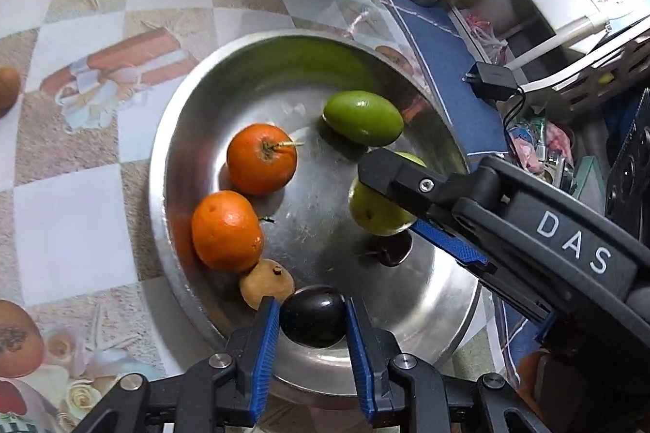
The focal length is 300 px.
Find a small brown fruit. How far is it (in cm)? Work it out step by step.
Location: (267, 279)
Edge pixels: (247, 304), (284, 268)
Span in pixels = sqrt((284 - 247)^2 + (304 - 268)^2) = 52 px
Real span: about 2.4 cm
Distance = focal length * real span / span in pixels = 300 * 2.4 / 52 = 13.8 cm
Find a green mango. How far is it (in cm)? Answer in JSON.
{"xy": [366, 118], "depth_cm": 17.6}
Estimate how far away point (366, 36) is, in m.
0.247
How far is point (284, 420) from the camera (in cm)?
14.1
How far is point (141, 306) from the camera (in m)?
0.122
